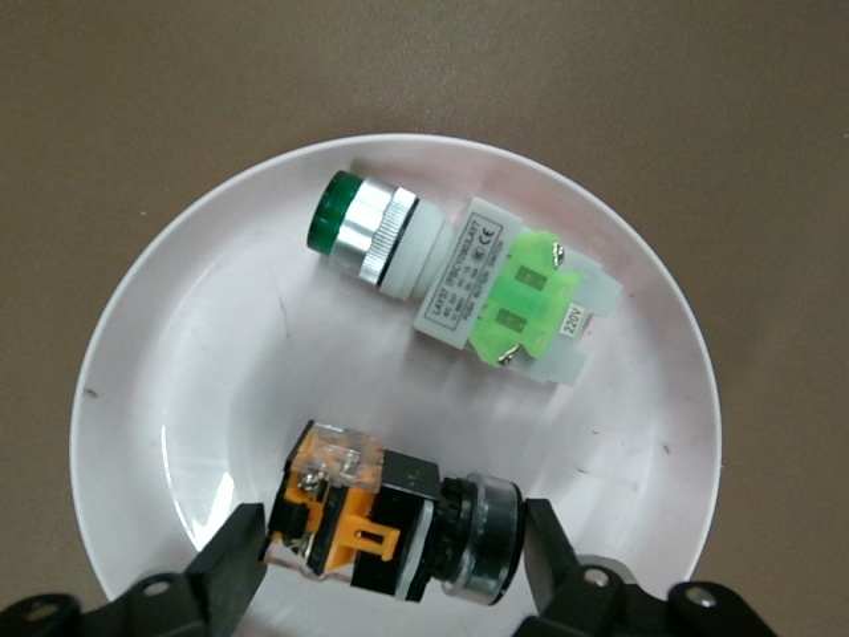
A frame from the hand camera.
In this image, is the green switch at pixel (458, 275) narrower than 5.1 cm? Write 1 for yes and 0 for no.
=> 1
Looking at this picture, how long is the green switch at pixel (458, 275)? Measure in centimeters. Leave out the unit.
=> 7.9
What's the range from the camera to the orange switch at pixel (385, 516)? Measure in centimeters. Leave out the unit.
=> 12.7
